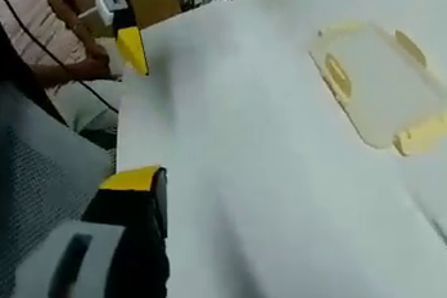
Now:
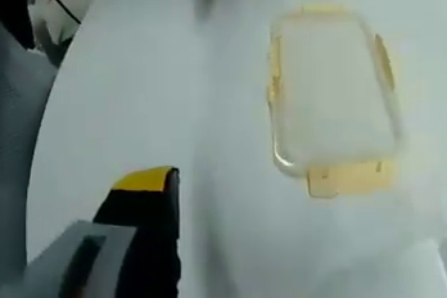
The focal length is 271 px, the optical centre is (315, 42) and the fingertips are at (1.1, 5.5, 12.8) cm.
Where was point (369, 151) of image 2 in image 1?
[426, 114]
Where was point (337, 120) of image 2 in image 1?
[395, 99]
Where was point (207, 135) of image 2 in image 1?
[300, 145]
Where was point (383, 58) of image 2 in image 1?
[408, 46]
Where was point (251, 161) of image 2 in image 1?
[342, 149]
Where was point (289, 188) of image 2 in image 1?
[383, 156]
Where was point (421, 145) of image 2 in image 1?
out of view
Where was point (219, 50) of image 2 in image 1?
[273, 82]
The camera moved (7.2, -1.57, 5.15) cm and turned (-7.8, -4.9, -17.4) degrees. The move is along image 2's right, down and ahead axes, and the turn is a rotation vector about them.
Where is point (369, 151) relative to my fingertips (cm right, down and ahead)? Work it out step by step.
Same point in image 1: (426, 114)
Lens distortion: too large to triangulate
Estimated depth ≈ 20.2 cm
Right of the camera ≈ 4.4 cm
Down from the camera ≈ 8.7 cm
Offset = (right, down, depth) − fingertips = (4.4, 8.7, 20.2) − (1.1, 5.5, 12.8) = (3.3, 3.2, 7.4) cm
Between the fingers? no
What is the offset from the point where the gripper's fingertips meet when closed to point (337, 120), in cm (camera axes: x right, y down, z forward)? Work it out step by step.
Same point in image 1: (395, 99)
Lens distortion: small
Corrected for the turn = (395, 99) rotated by (7.8, 4.9, 17.4) degrees = (403, 88)
Shift in x = 403 − 337 = 66 px
Pixels from centre = 403 − 315 = 88 px
Depth = (focal length × move right − pixels from centre × move ahead) ÷ shift = (271 × 7.2 − 88 × 5.15) ÷ 66 = (1951.2 − 453.2) ÷ 66 = 1498 ÷ 66 = 22.7 cm
Right of the camera ≈ 1.9 cm
Down from the camera ≈ 6.7 cm
Offset = (right, down, depth) − fingertips = (1.9, 6.7, 22.7) − (1.1, 5.5, 12.8) = (0.8, 1.2, 9.9) cm
Between the fingers? no
